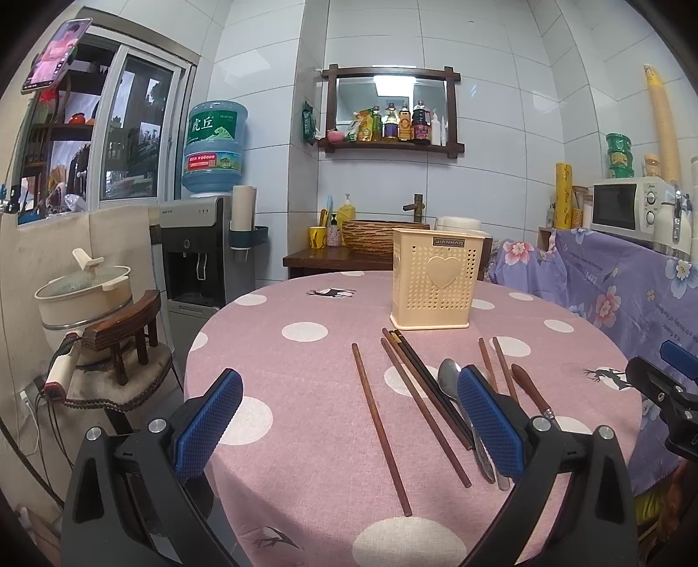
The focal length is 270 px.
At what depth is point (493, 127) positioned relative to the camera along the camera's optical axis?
3.658 feet

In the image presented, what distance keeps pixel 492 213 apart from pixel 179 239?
4.938 feet

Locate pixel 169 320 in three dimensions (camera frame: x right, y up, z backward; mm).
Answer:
(-786, -122, -972)

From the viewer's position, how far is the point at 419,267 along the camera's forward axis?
1.268 ft

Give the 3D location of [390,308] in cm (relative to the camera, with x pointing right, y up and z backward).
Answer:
(7.7, -3.0, -50.9)

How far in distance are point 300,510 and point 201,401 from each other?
119 mm

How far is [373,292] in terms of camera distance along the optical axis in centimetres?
61.3

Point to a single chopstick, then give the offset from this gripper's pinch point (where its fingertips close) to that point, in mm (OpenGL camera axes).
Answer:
(379, 426), offset (27, -84, -85)

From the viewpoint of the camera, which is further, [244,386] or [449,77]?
[449,77]

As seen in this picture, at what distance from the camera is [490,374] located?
282mm

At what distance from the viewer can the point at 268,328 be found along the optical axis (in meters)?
0.408

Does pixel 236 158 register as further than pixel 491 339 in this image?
Yes

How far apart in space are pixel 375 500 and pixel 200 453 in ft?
0.445

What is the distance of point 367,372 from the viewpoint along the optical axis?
30.2 centimetres

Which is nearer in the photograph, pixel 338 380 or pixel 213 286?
pixel 338 380

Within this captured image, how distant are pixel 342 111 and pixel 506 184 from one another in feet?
3.278

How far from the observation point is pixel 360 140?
1.204 meters

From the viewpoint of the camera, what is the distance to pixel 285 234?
1.088 metres
